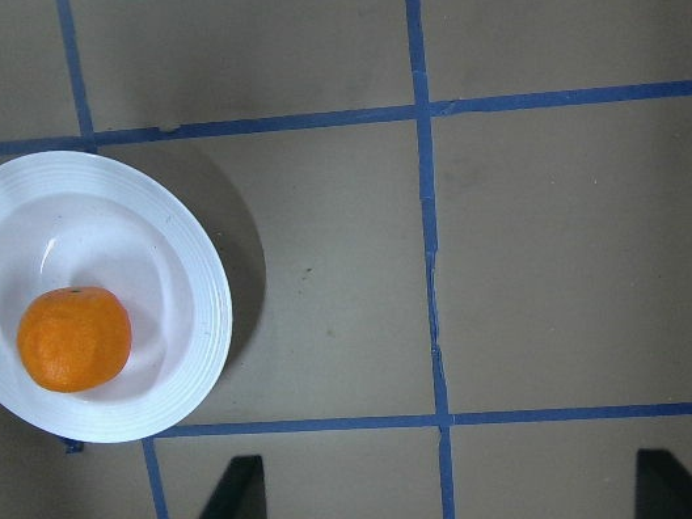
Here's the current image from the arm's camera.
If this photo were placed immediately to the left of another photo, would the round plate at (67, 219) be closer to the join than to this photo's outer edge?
no
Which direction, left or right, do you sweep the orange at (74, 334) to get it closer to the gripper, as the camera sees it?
right
